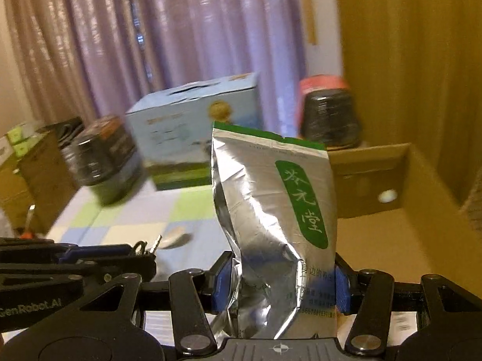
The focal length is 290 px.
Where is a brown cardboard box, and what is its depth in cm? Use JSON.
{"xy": [412, 236], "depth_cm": 42.8}
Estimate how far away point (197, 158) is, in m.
0.588
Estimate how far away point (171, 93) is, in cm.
57.0
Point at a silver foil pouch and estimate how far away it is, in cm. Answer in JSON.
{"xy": [271, 181], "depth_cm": 13.3}
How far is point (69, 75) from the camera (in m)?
1.282
